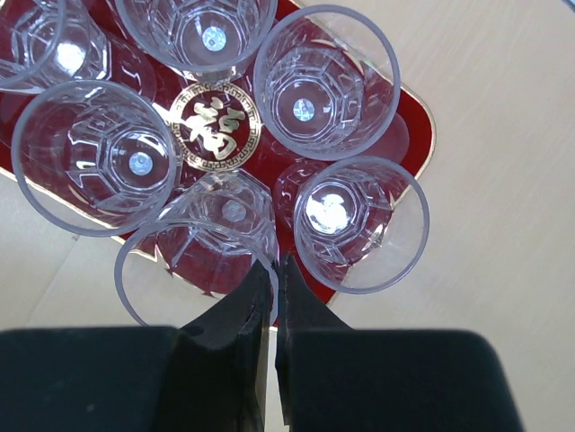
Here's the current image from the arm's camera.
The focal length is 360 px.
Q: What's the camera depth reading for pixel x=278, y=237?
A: Around 22.8 centimetres
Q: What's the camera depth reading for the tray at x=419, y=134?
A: Around 21.9 centimetres
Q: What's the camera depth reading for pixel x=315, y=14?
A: Around 15.0 centimetres
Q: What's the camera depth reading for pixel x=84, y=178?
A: Around 19.7 centimetres
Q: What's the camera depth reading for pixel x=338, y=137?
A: Around 19.8 centimetres
